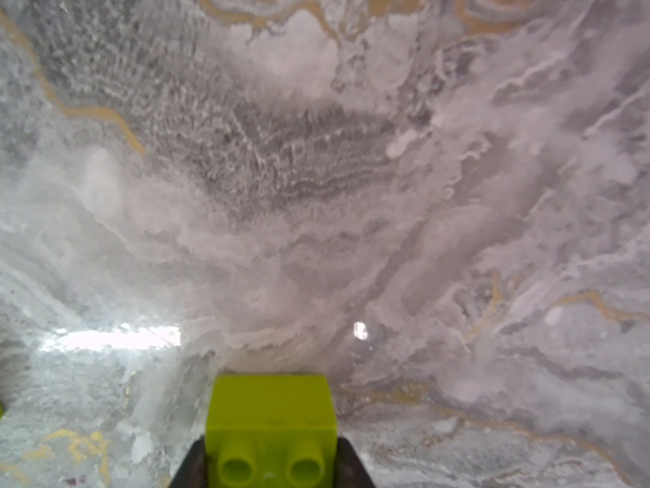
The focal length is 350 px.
**How far from the camera would you say the spot at (35, 33) is (cm)?**
6.8cm or so.

**If I drew a straight line from the spot at (420, 132) to the spot at (477, 168), how long would it be (cm)?**
About 1.7cm.

**what is distance between the spot at (563, 245) and the spot at (35, 33)
(Unit: cm)**
About 13.5cm, straight-line.

**From where this photo was taken, how far away is the spot at (106, 426) (cm)?**
Looks like 9.6cm.

**What margin of depth does the spot at (570, 369) have over the spot at (477, 168) (cm)?**
That's about 2.1cm.

**Find the real distance, not the image one, between the spot at (106, 426) and the spot at (570, 369). (Unit: cm)**
That's roughly 13.9cm.

